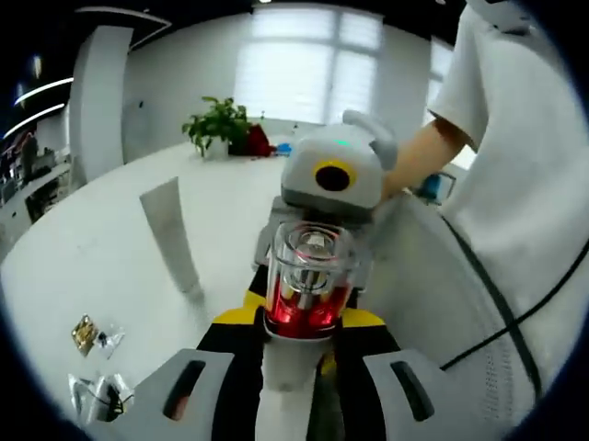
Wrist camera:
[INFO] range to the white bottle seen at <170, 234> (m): 0.2
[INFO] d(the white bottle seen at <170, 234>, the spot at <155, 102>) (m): 3.4
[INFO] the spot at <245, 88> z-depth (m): 2.0
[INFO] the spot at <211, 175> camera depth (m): 0.7
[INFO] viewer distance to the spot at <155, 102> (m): 2.0
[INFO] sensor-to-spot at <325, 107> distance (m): 2.1
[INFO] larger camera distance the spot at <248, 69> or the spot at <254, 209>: spot at <248, 69>
